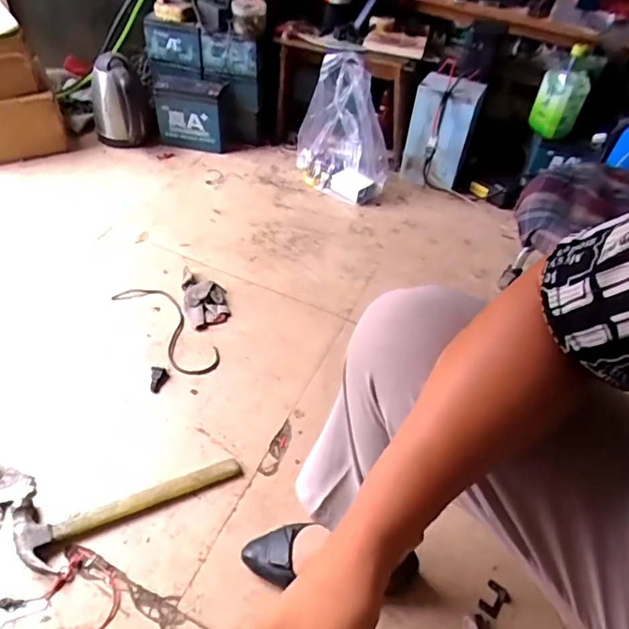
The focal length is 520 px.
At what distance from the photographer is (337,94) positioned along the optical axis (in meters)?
1.34

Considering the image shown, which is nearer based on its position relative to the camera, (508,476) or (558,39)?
(508,476)

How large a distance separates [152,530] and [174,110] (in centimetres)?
111.1

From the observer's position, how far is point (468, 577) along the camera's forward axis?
0.76 meters

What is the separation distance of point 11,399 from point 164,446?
310 mm

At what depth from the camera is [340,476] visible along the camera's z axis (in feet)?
2.00

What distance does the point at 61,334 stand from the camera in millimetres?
1040

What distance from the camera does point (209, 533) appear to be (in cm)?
77.4

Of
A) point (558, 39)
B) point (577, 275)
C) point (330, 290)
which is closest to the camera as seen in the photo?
point (577, 275)

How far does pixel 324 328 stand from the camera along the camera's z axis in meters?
1.08

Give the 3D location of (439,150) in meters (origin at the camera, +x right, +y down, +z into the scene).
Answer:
(0.339, -0.445, 1.415)

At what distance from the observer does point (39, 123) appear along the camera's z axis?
1331 millimetres

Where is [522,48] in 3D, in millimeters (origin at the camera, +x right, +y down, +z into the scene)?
(614, -785, 1539)

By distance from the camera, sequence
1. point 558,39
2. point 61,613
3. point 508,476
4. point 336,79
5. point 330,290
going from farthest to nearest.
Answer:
point 558,39 > point 336,79 > point 330,290 > point 61,613 > point 508,476

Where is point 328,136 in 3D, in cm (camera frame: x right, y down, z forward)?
(3.9, -50.2, 147.1)

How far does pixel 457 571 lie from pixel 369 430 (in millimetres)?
429

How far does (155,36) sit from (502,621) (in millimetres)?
1534

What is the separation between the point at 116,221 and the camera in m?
1.29

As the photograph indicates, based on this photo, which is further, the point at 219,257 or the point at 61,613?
the point at 219,257

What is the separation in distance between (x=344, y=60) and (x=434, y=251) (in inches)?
21.74

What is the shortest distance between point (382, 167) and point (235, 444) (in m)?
0.91

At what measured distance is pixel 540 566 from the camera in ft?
1.37

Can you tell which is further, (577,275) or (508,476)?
(508,476)
